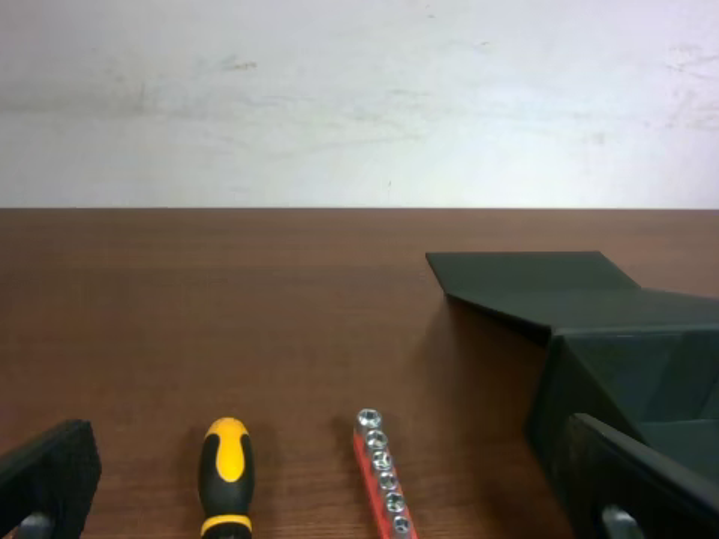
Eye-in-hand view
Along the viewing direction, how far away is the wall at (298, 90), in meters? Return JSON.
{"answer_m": 0.561}
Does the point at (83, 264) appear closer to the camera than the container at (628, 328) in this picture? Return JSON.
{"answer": false}
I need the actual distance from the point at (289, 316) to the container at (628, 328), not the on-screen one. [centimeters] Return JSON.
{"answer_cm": 25.9}
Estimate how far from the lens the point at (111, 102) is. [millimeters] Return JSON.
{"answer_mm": 536}
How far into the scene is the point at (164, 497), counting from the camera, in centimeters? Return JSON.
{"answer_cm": 26.9}
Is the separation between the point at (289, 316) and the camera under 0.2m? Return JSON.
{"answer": false}
